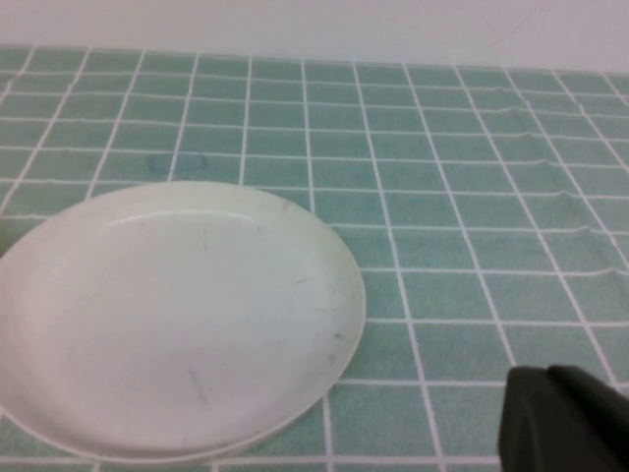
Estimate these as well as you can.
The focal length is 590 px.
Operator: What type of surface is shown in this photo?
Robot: A green surface with a pale grid
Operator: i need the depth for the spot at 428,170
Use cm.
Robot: 42.9
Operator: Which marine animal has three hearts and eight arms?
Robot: The octopus
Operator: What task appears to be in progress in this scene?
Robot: No specific task is evident, as the plate is empty and nothing is visibly being handled.
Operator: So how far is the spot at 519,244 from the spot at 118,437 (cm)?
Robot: 26.0
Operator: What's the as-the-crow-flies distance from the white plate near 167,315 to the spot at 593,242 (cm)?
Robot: 27.0
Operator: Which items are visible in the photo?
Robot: A round white plate and part of a dark object at the lower right edge are visible.
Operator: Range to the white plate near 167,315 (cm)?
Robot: 31.0
